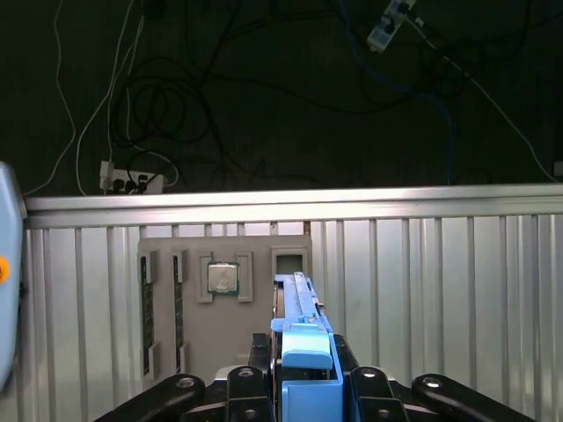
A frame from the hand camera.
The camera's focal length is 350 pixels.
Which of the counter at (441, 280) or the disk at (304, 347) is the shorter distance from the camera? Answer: the disk
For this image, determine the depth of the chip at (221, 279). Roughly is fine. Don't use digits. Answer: forty centimetres
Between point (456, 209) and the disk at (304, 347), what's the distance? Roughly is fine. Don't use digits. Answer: thirty-six centimetres
